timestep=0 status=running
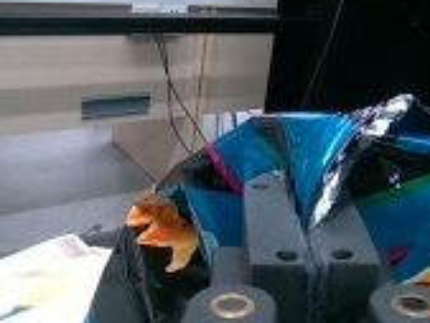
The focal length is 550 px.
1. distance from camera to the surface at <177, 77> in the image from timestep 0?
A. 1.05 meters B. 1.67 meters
B.
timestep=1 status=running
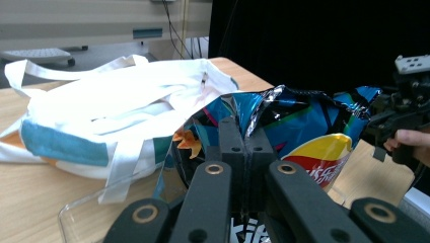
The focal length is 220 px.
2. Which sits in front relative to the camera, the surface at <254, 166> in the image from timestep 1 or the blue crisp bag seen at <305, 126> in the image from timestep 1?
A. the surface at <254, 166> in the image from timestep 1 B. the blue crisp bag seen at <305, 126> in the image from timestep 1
A.
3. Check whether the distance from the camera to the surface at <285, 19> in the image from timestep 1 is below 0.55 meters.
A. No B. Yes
A.
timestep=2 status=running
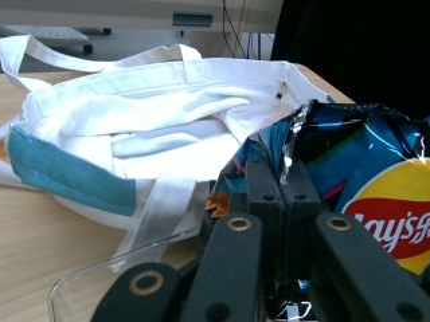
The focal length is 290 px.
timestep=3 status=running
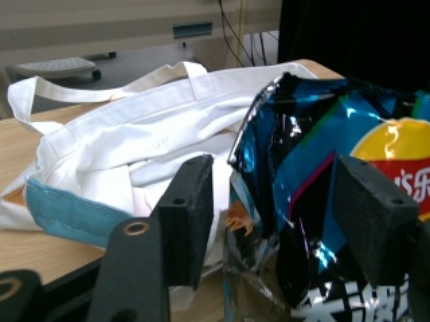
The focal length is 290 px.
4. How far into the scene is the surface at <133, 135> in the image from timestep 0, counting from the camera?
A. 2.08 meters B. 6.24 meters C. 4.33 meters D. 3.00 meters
A.
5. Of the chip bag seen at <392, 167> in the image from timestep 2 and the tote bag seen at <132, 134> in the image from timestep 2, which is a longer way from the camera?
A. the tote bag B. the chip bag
A.
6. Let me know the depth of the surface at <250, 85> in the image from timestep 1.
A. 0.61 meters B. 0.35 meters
A.
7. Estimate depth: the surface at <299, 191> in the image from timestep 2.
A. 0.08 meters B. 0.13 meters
A.
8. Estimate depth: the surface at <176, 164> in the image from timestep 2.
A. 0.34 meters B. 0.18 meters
A.
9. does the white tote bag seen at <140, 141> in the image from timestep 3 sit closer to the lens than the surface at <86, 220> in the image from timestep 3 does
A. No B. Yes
A.
